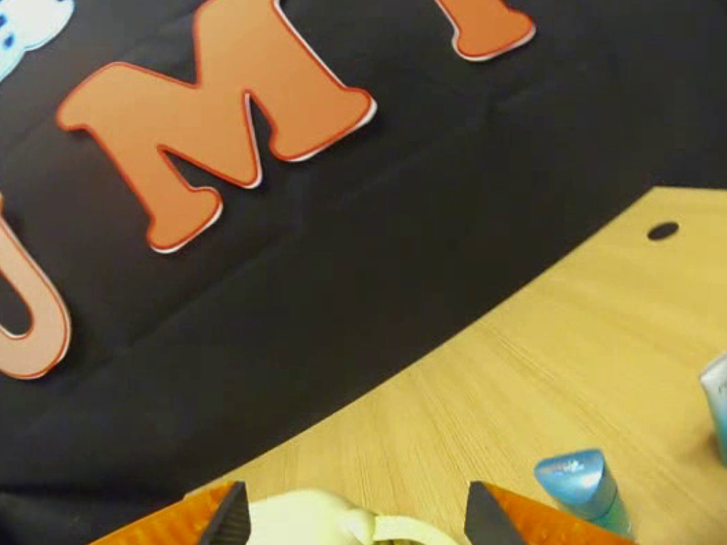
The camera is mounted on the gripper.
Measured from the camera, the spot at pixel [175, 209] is 606mm away.
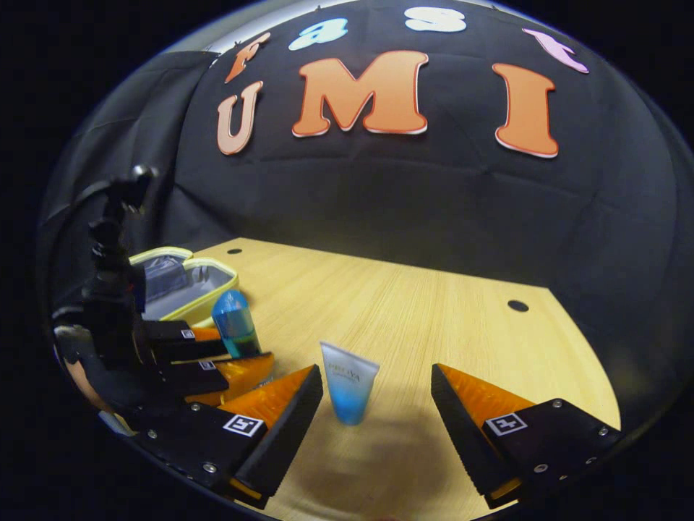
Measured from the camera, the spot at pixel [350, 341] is 339mm away.
